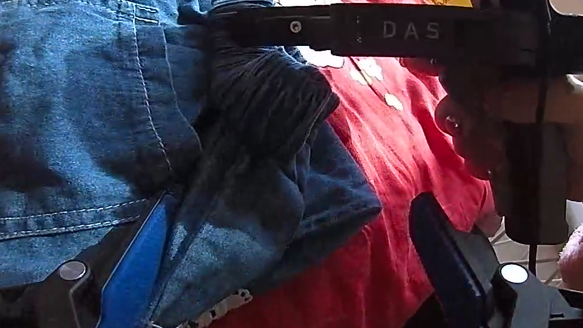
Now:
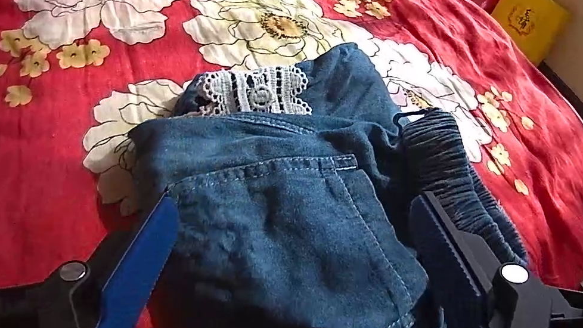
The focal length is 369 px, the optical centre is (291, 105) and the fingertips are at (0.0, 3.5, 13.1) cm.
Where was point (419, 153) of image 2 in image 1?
[224, 24]
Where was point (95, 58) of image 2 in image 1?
out of view
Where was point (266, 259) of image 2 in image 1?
[22, 81]
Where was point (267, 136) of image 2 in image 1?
out of view
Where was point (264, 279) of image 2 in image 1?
[14, 103]
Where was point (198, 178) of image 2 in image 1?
out of view
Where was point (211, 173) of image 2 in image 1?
[6, 1]
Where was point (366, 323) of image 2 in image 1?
[114, 184]
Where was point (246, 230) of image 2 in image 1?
[13, 48]
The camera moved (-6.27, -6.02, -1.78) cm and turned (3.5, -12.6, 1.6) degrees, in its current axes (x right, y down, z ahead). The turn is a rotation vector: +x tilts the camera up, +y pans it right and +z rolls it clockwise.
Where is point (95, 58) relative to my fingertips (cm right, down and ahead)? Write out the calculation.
Match in image 1: out of view, so can't triangulate
Depth by eye ≈ 25.2 cm
Right of the camera ≈ -15.0 cm
Down from the camera ≈ -3.7 cm
From the fingertips = (right, down, depth) − fingertips = (-15.0, -3.7, 25.2) − (0.0, 3.5, 13.1) = (-15.0, -7.2, 12.1) cm
Between the fingers? no
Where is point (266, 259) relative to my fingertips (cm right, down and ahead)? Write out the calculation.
Match in image 1: (22, 81)
Lens distortion: too large to triangulate
Depth by eye ≈ 14.4 cm
Right of the camera ≈ -1.1 cm
Down from the camera ≈ 6.4 cm
From the fingertips = (right, down, depth) − fingertips = (-1.1, 6.4, 14.4) − (0.0, 3.5, 13.1) = (-1.1, 2.9, 1.3) cm
Between the fingers? no
